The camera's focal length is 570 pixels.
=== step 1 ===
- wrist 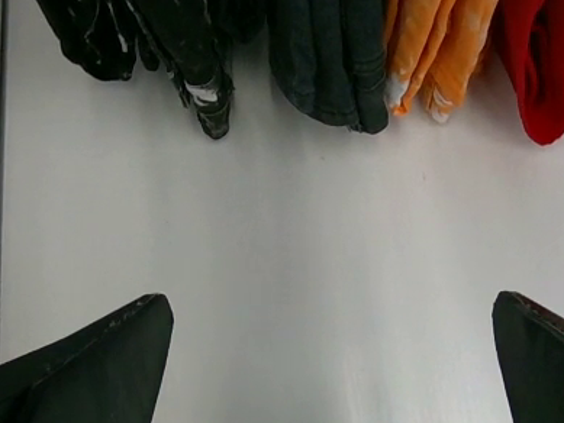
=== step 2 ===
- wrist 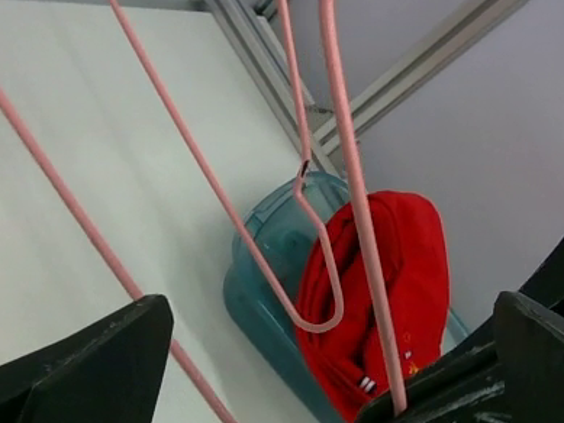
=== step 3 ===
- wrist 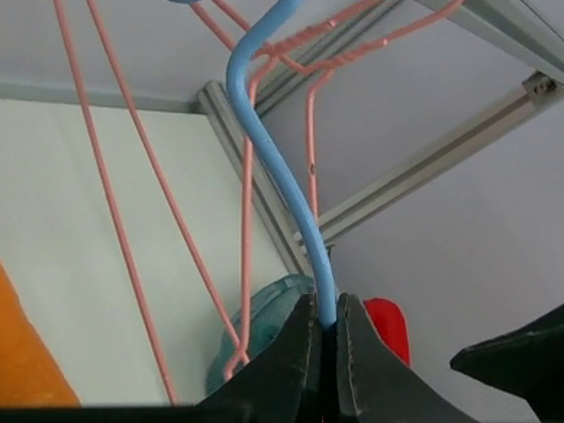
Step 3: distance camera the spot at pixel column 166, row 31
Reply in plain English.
About 76.0 centimetres from the camera.

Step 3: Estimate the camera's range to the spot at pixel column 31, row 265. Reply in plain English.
Roughly 59.1 centimetres.

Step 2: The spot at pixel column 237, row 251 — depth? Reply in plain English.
Roughly 56.6 centimetres from the viewpoint.

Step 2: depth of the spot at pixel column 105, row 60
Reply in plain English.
Close to 68.8 centimetres.

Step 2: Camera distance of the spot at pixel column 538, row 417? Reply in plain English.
Maybe 11.2 centimetres.

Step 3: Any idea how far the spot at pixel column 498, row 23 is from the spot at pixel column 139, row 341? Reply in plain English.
~48.4 centimetres

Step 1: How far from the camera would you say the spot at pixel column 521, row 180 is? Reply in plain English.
46.0 centimetres.

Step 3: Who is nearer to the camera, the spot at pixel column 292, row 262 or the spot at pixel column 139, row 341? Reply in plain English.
The spot at pixel column 139, row 341 is closest.

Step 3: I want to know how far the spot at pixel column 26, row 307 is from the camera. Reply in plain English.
Approximately 56.5 centimetres.

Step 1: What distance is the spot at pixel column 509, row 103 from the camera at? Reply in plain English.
Approximately 48.3 centimetres.

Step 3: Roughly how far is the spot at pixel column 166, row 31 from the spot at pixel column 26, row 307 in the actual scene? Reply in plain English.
Somewhere around 39.4 centimetres.

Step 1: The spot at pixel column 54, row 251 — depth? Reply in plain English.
Maybe 47.1 centimetres.

